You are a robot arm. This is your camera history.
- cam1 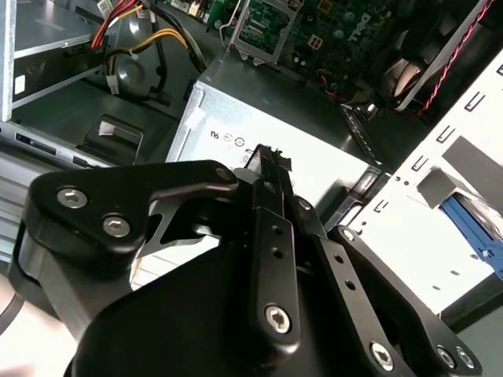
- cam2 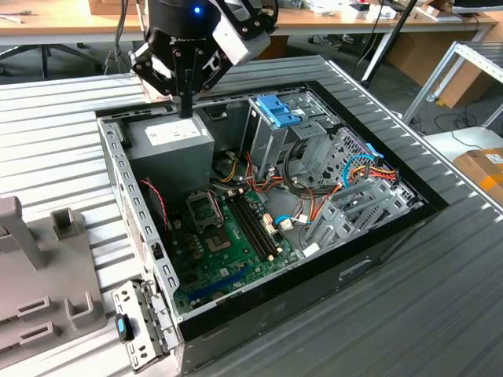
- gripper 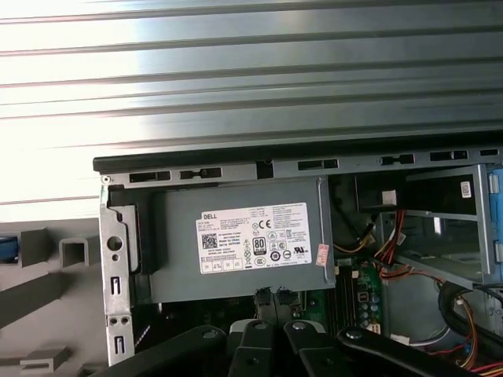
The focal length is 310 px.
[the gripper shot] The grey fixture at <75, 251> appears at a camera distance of 34 cm.
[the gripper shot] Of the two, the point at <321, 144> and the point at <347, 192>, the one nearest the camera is the point at <321, 144>.
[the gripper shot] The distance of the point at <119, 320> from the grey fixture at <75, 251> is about 18 cm.
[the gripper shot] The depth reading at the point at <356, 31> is 38 cm.
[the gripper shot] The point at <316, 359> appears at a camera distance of 9 cm.
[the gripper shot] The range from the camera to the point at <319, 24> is 38 cm.
